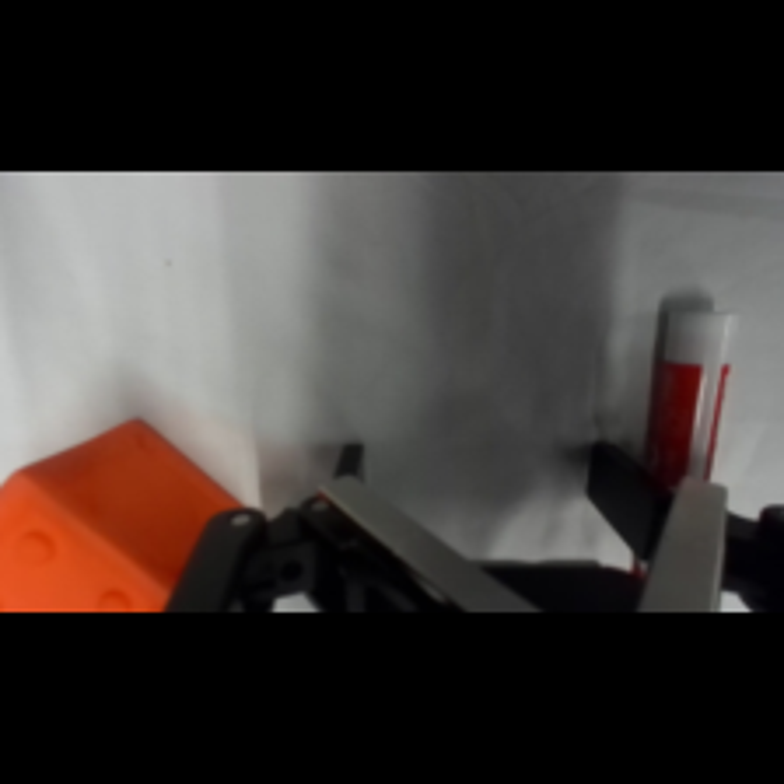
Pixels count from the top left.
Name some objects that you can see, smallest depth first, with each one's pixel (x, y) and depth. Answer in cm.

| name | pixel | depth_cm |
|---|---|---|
| orange block | [110, 523] | 11.2 |
| red and white tube | [691, 372] | 14.1 |

